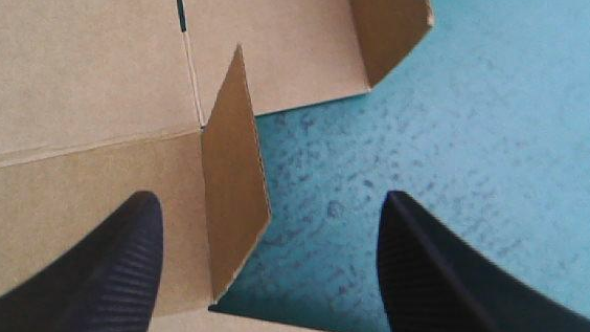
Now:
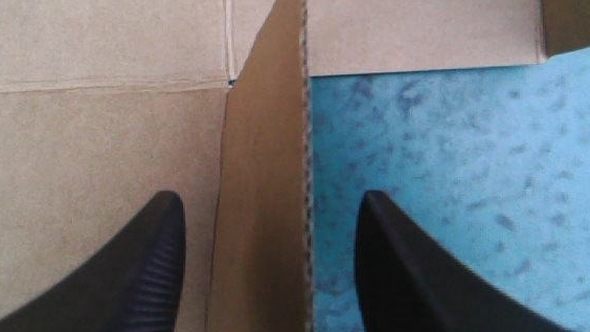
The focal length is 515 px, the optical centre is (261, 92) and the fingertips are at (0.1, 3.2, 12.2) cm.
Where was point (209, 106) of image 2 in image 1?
[191, 144]
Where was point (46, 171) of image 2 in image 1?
[91, 199]
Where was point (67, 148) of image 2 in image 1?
[103, 183]
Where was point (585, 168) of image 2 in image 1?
[403, 145]
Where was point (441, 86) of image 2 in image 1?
[323, 112]
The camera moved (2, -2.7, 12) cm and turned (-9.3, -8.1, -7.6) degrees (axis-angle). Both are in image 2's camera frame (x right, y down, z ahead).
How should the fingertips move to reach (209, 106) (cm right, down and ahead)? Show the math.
Match in image 1: (191, 144)
Lens distortion: small
With the camera's turn undone = (191, 144) rotated by (9.3, 8.1, 7.6) degrees = (264, 55)
Parallax in x = 264 - 209 = 55 px
Pixels from centre = 264 - 261 = 3 px
Depth = (focal length × move right - pixels from centre × move ahead) / parallax = (515 × 2 - 3 × 12) / 55 = (1030 - 36) / 55 = 994 / 55 = 18.1 cm
Right of the camera = (x - centre x) × depth / focal length = (209 - 261) × 18.1 / 515 = -1.8 cm
Down from the camera = (y - centre y) × depth / focal length = (106 - 92) × 18.1 / 515 = 0.5 cm
Offset = (right, down, depth) - fingertips = (-1.8, 0.5, 18.1) - (0.1, 3.2, 12.2) = (-1.9, -2.7, 5.9) cm
Would the fingertips close on that exact spot? no
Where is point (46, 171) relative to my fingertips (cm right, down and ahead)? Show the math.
Match in image 1: (91, 199)
Lens distortion: small
With the camera's turn undone = (91, 199) rotated by (9.3, 8.1, 7.6) degrees = (164, 94)
Parallax in x = 164 - 46 = 118 px
Pixels from centre = 164 - 261 = -97 px
Depth = (focal length × move right - pixels from centre × move ahead) / parallax = (515 × 2 - (-97) × 12) / 118 = (1030 - (-1164)) / 118 = 2194 / 118 = 18.6 cm
Right of the camera = (x - centre x) × depth / focal length = (46 - 261) × 18.6 / 515 = -7.8 cm
Down from the camera = (y - centre y) × depth / focal length = (171 - 92) × 18.6 / 515 = 2.9 cm
Offset = (right, down, depth) - fingertips = (-7.8, 2.9, 18.6) - (0.1, 3.2, 12.2) = (-7.9, -0.3, 6.4) cm
Would the fingertips close on that exact spot? no
